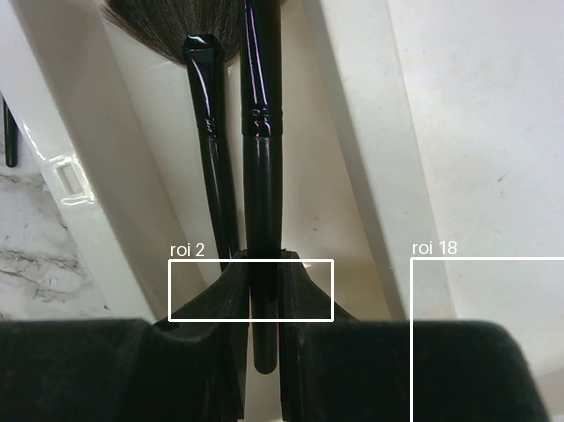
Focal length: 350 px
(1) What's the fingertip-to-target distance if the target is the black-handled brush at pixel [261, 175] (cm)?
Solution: 4.3 cm
